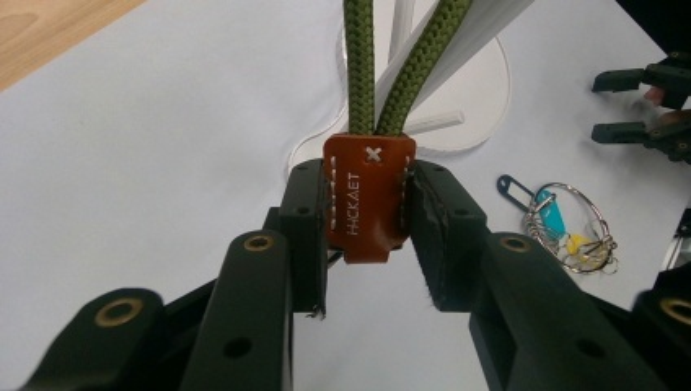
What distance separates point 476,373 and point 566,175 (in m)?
0.211

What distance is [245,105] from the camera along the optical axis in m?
0.265

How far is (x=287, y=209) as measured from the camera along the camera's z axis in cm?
8.1

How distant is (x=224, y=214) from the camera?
24.7 cm

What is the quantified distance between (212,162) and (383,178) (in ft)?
0.608

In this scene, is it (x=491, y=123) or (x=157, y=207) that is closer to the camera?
(x=157, y=207)

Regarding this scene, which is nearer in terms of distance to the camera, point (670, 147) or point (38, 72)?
point (38, 72)

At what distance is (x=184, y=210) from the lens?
0.240m

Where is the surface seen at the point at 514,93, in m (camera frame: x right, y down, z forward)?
(0.166, -0.101, 0.348)

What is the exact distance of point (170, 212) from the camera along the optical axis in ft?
0.776

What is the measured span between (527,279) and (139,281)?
0.232 m

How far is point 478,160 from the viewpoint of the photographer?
0.320 m

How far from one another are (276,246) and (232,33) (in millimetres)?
253

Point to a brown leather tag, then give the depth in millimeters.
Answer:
(369,199), 100 millimeters

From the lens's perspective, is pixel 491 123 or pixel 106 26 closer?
pixel 106 26

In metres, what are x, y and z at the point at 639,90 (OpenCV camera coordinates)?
(0.344, -0.123, 0.410)

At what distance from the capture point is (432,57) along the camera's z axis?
3.62 inches

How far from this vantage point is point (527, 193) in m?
0.329
